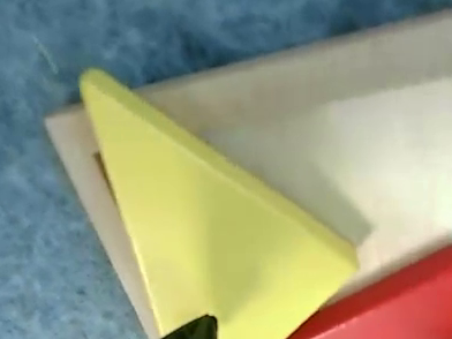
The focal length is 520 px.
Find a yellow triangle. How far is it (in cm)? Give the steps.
Position in the image: (228, 251)
Opposite edges: (85, 105), (293, 330)
Span in the image = √((293 − 85)² + (330 − 105)²) = 306 px
True span ≈ 6.8 cm
Distance from the camera = focal length × true span / span in the image = 520 × 6.8 / 306 = 11.6 cm
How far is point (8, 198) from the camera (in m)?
0.137
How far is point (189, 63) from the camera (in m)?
0.107
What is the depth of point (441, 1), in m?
0.091
